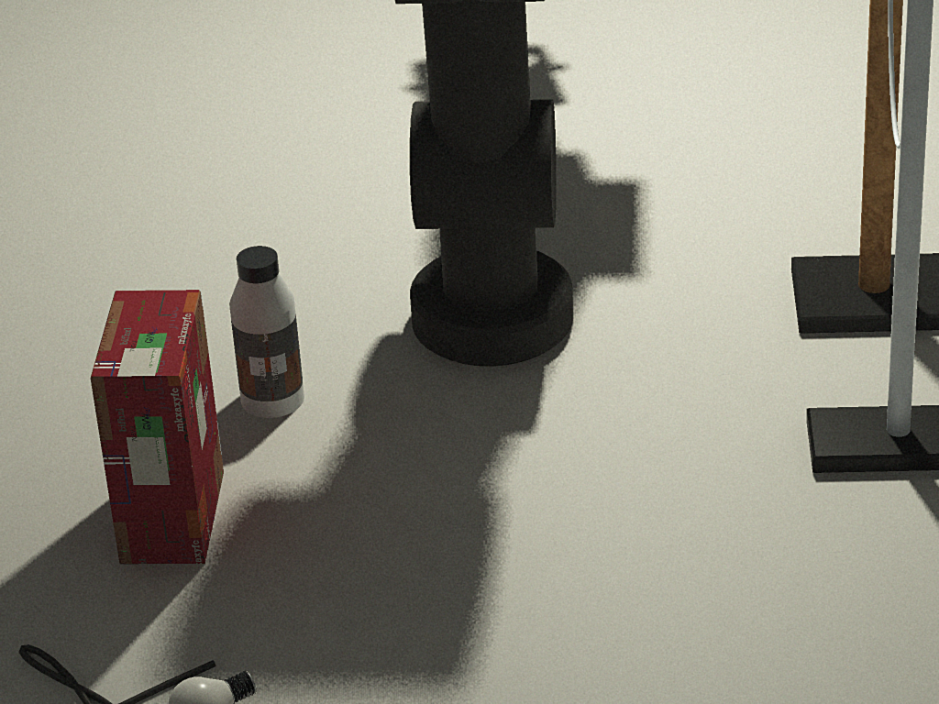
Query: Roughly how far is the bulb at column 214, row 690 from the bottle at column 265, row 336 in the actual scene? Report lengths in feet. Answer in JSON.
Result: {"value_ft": 1.1}
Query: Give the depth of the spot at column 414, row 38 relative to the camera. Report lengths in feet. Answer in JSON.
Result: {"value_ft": 8.2}
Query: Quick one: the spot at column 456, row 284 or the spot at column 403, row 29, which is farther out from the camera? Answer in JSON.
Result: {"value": "spot at column 403, row 29"}
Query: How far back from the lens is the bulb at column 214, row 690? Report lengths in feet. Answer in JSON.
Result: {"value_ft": 5.7}
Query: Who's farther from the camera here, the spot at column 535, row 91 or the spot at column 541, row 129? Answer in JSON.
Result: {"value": "spot at column 535, row 91"}
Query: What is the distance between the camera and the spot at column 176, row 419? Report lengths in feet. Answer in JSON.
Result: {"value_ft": 6.0}
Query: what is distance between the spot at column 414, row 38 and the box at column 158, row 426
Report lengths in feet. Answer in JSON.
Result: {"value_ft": 2.5}
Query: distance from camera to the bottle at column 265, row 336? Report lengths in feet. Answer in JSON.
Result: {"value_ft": 6.5}
